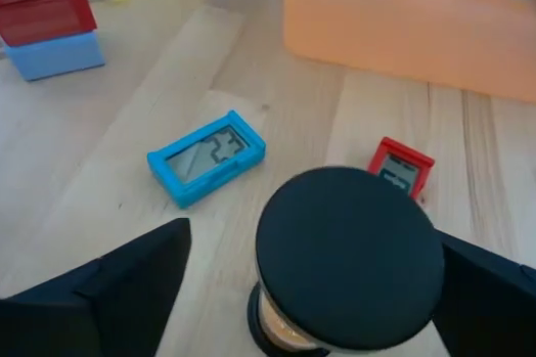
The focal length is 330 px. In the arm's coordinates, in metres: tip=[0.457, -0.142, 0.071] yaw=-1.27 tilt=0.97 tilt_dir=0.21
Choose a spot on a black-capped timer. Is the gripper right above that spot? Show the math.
Black-capped timer: pixel (349, 257)
Going straight down, the gripper lands at: (295, 233)
Error right in the picture ≈ 0.006 m
Error up in the picture ≈ -0.019 m
Picture right, in the arm's axes = (cos(yaw), sin(yaw)) = (cos(-1.27), sin(-1.27)) = (0.296, -0.955)
Picture up, in the arm's axes = (-sin(yaw), cos(yaw)) = (0.955, 0.296)
Move = error right × picture right + error up × picture up = 0.006 × (0.296, -0.955) + (-0.019) × (0.955, 0.296) = (-0.016, -0.011) m
Target = tip + move = (0.457, -0.142) + (-0.016, -0.011) = (0.441, -0.153) m
Length of the move = √((-0.016)² + (-0.011)²) = 0.019 m
Lined up (within 0.02 m)? 0.019 < 0.02, so yes
